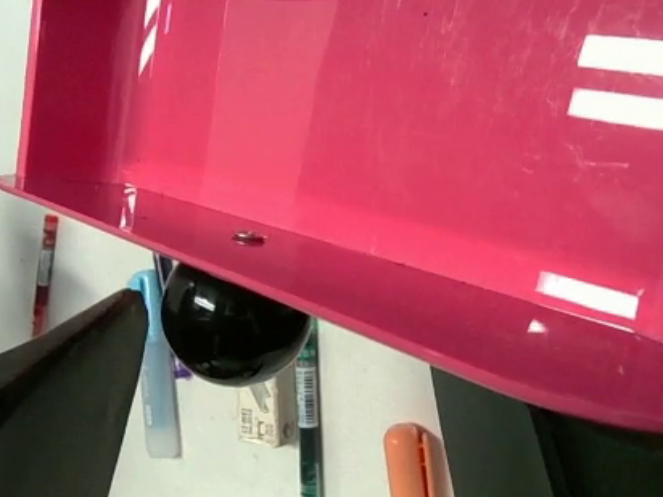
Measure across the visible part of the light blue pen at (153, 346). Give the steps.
True size ≈ 11.8 cm
Edges: (145, 270), (165, 457)
Apparent size = √((165 - 145)² + (457 - 270)²) = 188 px
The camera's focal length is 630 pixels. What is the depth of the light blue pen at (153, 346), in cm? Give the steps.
Depth = focal length · true size / apparent size = 630 · 11.8 / 188 = 39.5 cm
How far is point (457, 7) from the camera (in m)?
0.117
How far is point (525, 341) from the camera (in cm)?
8.9
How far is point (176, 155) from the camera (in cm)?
17.5
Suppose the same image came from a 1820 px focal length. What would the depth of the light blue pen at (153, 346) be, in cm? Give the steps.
Depth = focal length · true size / apparent size = 1820 · 11.8 / 188 = 114.2 cm
